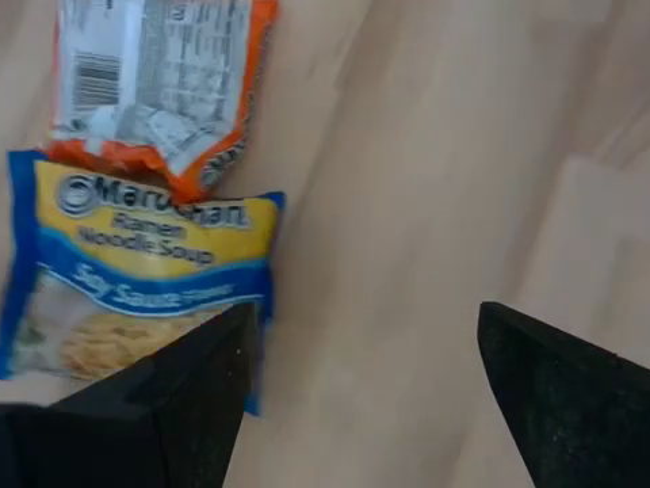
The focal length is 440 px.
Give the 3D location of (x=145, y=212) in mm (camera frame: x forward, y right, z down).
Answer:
(220, -90, -16)

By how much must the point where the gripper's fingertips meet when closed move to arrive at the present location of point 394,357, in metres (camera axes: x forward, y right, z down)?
(0.144, 0.028, 0.046)

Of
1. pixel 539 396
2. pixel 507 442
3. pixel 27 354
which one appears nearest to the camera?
pixel 539 396

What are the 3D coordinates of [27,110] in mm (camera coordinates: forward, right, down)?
(261, -176, -79)

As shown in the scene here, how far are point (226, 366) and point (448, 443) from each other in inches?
8.29

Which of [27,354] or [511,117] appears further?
[511,117]

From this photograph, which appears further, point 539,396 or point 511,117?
point 511,117

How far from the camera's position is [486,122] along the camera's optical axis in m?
0.259

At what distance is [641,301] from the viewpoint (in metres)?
0.253

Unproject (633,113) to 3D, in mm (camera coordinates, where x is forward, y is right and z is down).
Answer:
(258, 185, -79)

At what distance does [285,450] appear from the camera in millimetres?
251

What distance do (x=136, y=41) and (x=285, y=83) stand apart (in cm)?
8.2

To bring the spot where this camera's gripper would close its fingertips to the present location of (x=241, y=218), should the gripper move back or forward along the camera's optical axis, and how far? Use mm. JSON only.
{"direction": "forward", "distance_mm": 117}

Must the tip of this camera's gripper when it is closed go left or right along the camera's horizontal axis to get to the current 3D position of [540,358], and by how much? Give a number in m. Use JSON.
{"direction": "right", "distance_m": 0.027}

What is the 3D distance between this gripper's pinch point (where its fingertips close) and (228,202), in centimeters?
14.3

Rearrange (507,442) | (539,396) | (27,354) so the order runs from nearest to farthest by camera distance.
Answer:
(539,396) < (27,354) < (507,442)

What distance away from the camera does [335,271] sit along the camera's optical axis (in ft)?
0.839

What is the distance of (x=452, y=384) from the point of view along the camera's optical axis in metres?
0.252

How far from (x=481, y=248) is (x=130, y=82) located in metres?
0.212

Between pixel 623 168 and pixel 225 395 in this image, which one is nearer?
pixel 225 395

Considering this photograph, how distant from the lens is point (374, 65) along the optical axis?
0.856ft

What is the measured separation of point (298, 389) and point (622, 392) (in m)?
0.209

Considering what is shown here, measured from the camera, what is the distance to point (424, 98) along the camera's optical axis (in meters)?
0.260

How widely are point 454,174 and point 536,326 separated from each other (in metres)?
0.182

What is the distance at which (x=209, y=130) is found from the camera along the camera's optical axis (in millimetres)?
232

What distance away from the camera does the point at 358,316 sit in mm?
254

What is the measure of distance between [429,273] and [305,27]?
16.3 centimetres
